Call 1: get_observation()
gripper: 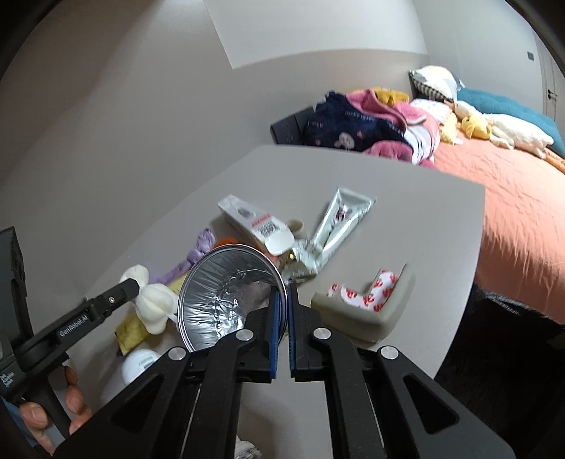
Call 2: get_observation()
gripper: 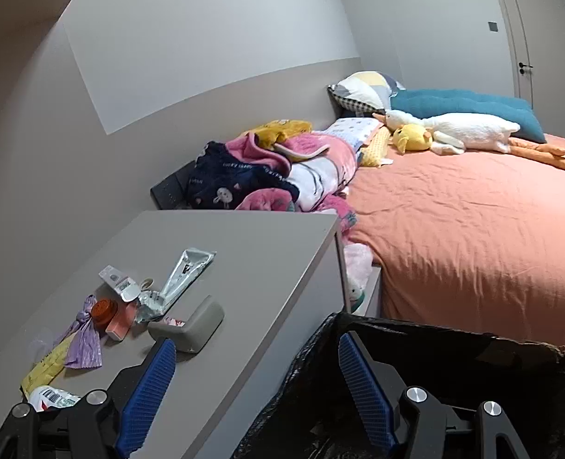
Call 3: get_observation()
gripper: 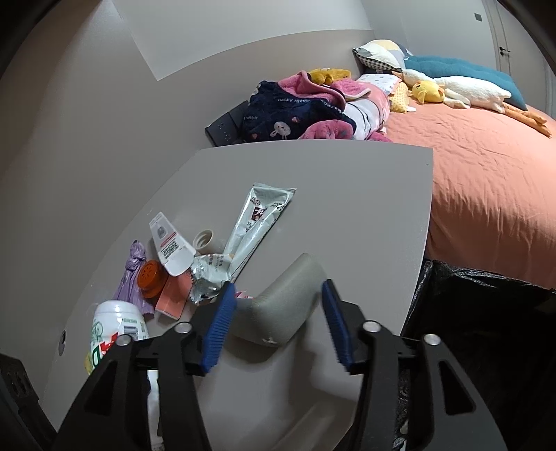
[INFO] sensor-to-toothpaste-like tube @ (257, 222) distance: 20.3 cm
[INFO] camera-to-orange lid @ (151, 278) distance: 18.2 cm
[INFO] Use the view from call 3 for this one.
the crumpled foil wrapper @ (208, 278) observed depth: 16.0 cm
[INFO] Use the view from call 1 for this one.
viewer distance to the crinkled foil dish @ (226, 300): 14.3 cm
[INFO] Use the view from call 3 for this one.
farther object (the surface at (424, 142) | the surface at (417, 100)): the surface at (417, 100)
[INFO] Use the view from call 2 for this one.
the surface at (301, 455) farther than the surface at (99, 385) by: 9.4 cm
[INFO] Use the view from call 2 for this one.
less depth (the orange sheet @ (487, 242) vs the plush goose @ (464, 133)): the orange sheet
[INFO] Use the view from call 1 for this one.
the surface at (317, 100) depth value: 59.2 cm
